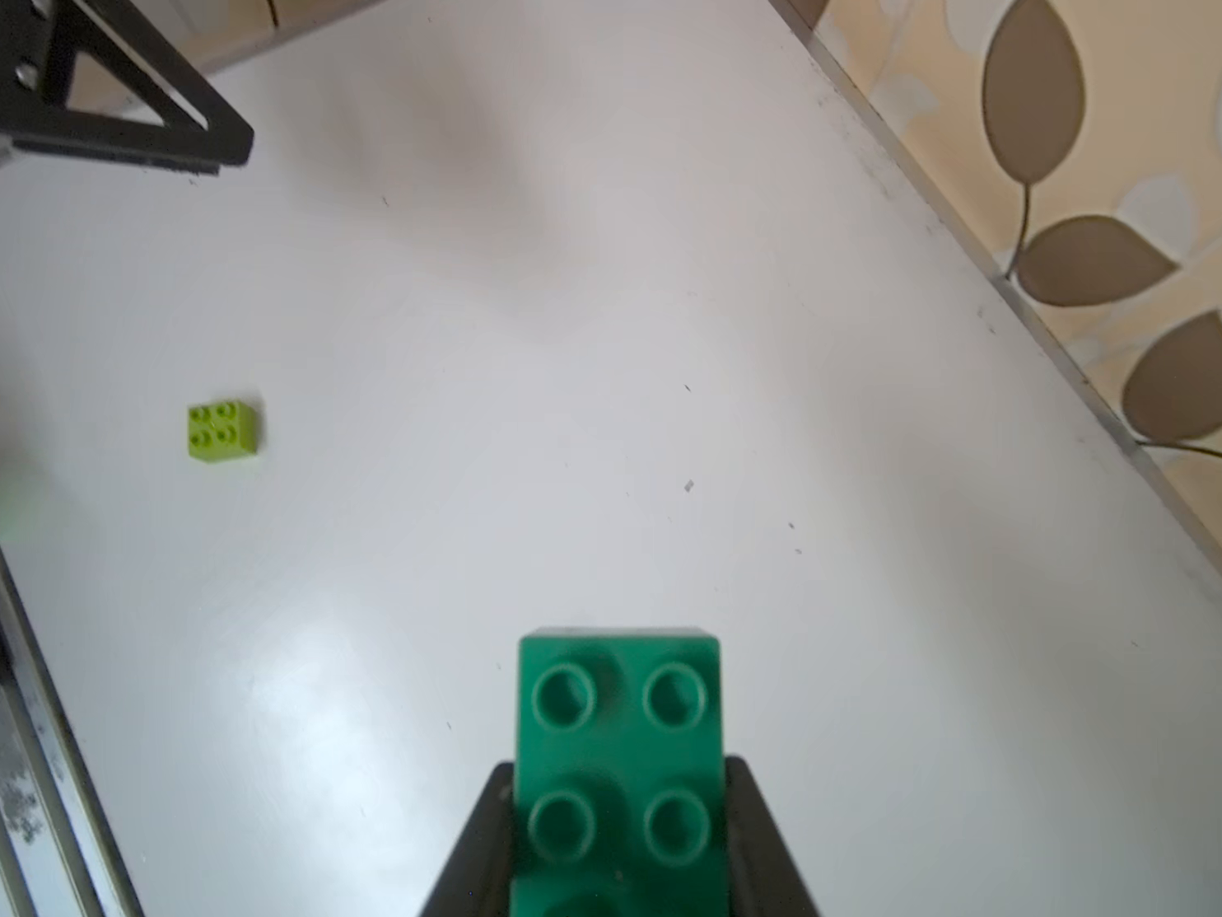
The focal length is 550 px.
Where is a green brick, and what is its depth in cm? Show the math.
Location: (622, 859)
Opposite edges: (515, 809), (722, 809)
Size in the image = 722 − 515 = 207 px
Real size ≈ 2.9 cm
Depth = focal length × real size / size in the image = 550 × 2.9 / 207 = 7.7 cm
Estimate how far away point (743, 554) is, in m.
0.388
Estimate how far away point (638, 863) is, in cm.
7.6
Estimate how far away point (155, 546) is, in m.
0.365
